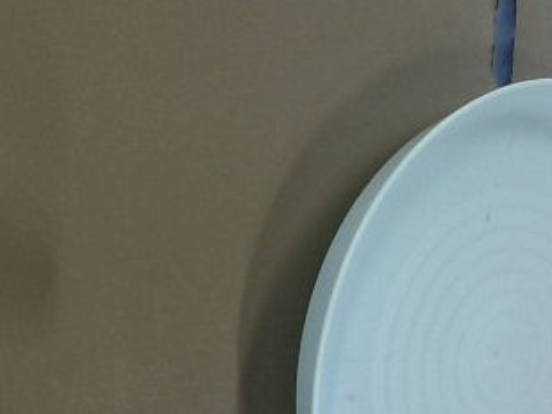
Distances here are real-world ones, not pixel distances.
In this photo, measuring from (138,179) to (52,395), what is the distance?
0.193ft

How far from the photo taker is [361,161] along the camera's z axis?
0.257 metres

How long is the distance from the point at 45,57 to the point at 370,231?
4.35 inches

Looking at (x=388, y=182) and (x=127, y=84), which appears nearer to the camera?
(x=127, y=84)

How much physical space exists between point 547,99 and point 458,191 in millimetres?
42

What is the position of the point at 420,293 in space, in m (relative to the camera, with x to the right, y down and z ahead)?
(0.045, 0.027, 0.271)

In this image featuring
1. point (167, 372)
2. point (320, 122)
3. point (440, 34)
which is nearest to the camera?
point (167, 372)

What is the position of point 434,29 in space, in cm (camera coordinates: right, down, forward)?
(5.0, -5.7, 26.8)

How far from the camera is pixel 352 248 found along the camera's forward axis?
0.238 metres

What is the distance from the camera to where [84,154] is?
8.16 inches

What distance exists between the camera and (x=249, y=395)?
0.242 metres

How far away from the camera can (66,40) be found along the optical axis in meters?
0.201

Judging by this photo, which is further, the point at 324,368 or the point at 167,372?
the point at 324,368

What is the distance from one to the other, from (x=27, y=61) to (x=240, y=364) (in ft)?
0.341

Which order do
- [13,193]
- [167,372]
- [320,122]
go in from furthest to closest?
[320,122], [167,372], [13,193]

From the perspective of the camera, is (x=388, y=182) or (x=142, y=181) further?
(x=388, y=182)

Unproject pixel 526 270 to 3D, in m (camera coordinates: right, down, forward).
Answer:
(0.084, 0.021, 0.297)

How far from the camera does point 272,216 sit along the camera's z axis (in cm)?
24.1

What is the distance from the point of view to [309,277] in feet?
0.821

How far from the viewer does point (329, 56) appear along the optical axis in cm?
24.6

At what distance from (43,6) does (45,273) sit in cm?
6.7

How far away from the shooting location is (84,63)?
0.205m

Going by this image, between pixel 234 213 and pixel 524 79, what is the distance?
0.121 m
